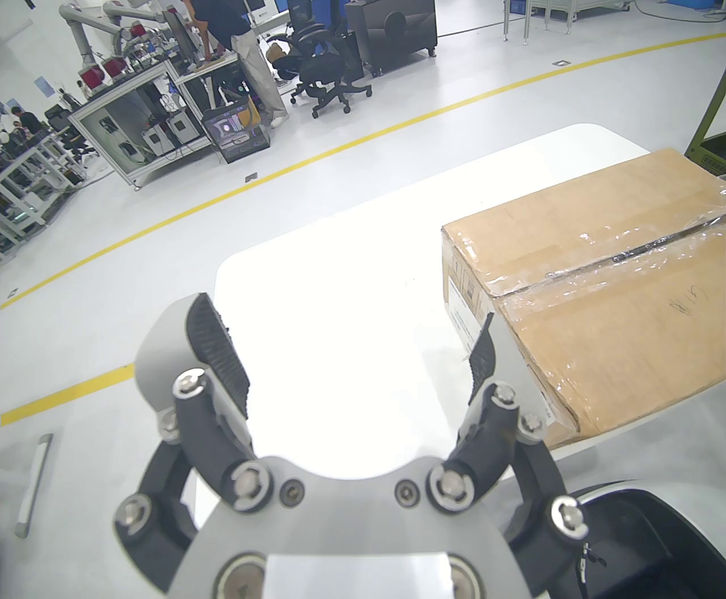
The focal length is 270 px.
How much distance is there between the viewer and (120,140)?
264.4 cm

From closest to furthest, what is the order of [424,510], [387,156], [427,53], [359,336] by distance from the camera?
[424,510]
[359,336]
[387,156]
[427,53]

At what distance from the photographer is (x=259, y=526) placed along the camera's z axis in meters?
0.052

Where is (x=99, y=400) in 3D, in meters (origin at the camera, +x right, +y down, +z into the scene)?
(-1.339, 0.521, 1.343)

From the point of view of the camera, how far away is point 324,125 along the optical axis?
8.417 ft

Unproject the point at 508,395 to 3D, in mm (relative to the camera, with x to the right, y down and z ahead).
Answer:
(47, 28, 81)

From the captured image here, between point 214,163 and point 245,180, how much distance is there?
0.720m

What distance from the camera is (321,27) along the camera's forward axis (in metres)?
2.413

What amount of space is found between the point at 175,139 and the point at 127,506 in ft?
12.081

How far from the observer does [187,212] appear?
90.50 inches

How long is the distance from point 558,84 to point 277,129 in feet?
8.448

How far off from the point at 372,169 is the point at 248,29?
1931 millimetres

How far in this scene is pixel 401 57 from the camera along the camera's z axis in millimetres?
2853

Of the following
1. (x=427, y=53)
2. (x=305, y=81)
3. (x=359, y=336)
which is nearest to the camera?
(x=359, y=336)

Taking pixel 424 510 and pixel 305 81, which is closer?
pixel 424 510

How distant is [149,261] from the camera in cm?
200.2

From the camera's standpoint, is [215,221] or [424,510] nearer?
[424,510]

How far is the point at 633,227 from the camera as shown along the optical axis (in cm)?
24.4

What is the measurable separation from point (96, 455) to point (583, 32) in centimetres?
527.4

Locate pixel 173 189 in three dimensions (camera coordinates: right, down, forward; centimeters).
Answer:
(-181.6, -113.8, 265.5)

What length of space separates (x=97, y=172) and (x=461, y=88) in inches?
197.19

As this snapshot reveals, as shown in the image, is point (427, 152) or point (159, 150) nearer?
point (427, 152)

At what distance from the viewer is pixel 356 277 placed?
51.6 cm
